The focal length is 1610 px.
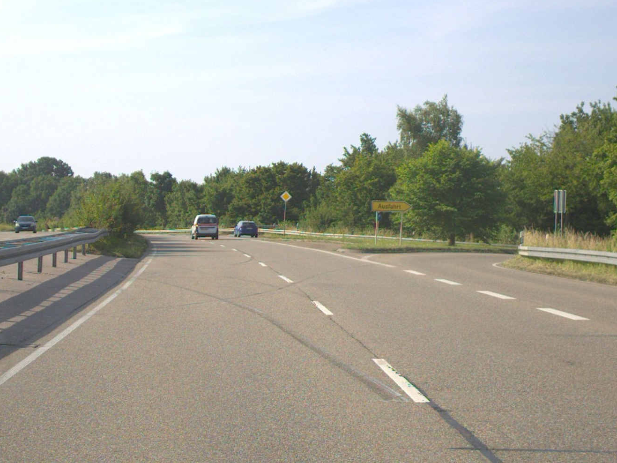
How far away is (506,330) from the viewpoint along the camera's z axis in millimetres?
21238

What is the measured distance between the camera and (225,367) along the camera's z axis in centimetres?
1601

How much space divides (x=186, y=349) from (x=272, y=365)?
77.2 inches

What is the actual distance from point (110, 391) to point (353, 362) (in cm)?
350

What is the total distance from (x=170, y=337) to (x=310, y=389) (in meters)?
5.81

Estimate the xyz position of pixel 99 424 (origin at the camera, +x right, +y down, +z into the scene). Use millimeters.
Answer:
(-1526, 1397, 11677)

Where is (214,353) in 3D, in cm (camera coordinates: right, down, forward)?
(-103, 133, 1752)

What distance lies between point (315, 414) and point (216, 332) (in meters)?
8.48

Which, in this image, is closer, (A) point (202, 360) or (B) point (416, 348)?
(A) point (202, 360)

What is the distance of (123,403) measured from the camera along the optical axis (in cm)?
1284

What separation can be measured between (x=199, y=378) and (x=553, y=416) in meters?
3.76

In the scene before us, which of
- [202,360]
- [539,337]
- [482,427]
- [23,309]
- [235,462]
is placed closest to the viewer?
[235,462]

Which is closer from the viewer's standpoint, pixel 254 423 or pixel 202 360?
pixel 254 423

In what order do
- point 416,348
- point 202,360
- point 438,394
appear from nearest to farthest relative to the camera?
point 438,394 → point 202,360 → point 416,348

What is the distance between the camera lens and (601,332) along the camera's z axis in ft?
69.5

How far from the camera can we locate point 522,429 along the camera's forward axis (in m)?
11.6

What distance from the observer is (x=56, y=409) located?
40.8ft

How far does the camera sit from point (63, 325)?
70.7 feet

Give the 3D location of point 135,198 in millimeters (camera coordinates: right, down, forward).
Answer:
(-7630, -1450, 70712)

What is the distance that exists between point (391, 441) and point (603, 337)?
9.89 meters

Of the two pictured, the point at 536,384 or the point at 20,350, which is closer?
the point at 536,384

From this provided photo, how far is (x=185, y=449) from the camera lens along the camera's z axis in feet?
34.1

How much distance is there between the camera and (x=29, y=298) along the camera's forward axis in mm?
26412
